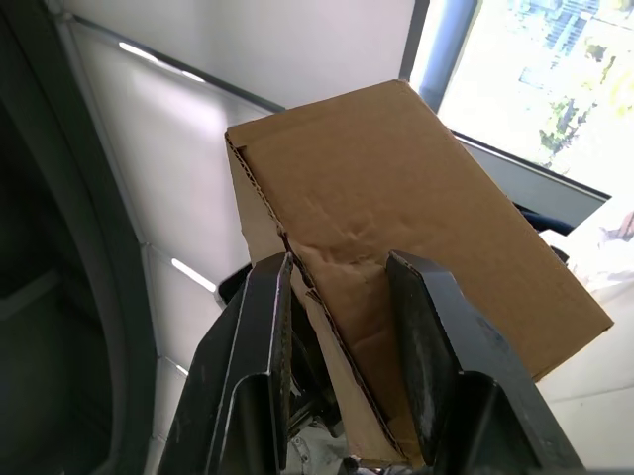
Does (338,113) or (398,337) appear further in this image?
(338,113)

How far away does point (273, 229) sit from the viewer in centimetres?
11.5

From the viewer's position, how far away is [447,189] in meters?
0.13

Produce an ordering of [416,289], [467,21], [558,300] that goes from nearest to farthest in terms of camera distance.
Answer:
1. [416,289]
2. [558,300]
3. [467,21]

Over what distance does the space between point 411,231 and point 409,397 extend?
0.05 metres

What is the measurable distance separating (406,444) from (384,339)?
2.3cm

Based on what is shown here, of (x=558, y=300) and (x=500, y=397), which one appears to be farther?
(x=558, y=300)

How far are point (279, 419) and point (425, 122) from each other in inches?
4.43

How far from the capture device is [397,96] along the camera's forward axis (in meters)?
0.14

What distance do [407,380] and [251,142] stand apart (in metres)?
0.08

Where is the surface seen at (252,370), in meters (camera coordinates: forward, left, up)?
(0.061, 0.011, -0.021)

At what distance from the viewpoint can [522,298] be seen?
110mm

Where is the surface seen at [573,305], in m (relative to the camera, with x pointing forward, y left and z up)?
(0.110, -0.073, -0.019)

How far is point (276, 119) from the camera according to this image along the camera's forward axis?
0.424 ft

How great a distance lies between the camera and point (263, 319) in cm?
7.0

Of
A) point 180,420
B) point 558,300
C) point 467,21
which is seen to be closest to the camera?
point 180,420

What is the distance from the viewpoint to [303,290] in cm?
11.3

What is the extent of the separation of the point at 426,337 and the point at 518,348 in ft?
0.14

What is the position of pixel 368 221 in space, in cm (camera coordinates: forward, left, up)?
(11.1, -1.4, 0.5)

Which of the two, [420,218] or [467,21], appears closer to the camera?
[420,218]

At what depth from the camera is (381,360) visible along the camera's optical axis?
93 millimetres

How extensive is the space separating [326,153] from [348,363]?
6.6cm

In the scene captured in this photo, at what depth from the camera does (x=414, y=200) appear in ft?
0.40
